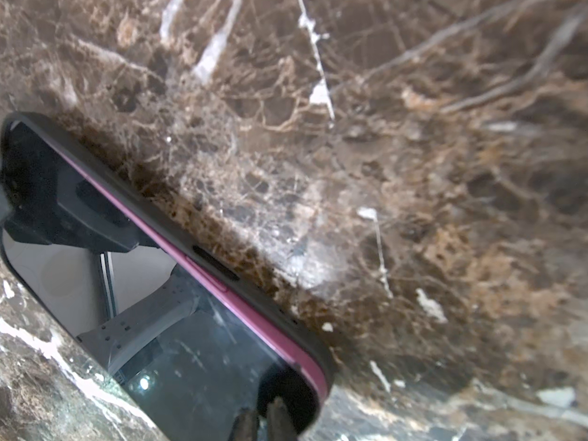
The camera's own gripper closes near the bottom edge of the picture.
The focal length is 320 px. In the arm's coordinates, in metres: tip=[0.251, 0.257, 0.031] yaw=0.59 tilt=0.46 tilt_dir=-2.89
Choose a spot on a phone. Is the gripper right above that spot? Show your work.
Phone: pixel (201, 348)
Where the gripper would land: (269, 404)
Error right in the picture ≈ -0.026 m
Error up in the picture ≈ 0.011 m
Picture right, in the arm's axes = (cos(yaw), sin(yaw)) = (cos(0.59), sin(0.59)) = (0.831, 0.556)
Picture up, in the arm's axes = (-sin(yaw), cos(yaw)) = (-0.556, 0.831)
Move = error right * picture right + error up * picture up = -0.026 * (0.831, 0.556) + 0.011 * (-0.556, 0.831) = (-0.028, -0.005) m
New position = tip + move = (0.251, 0.257) + (-0.028, -0.005) = (0.223, 0.252) m
Distance to move = sqrt((-0.028)^2 + (-0.005)^2) = 0.028 m
Lined up (within 0.02 m)? 0.028 >= 0.02, so no
